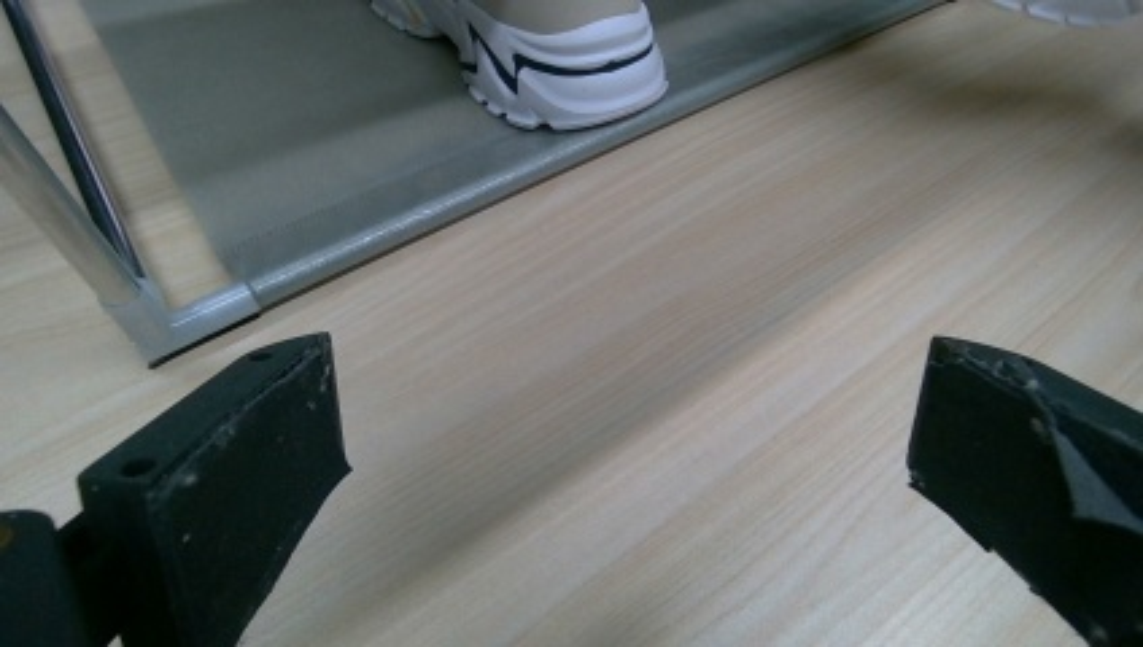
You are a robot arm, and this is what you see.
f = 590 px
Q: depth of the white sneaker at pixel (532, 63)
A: 0.233 m.
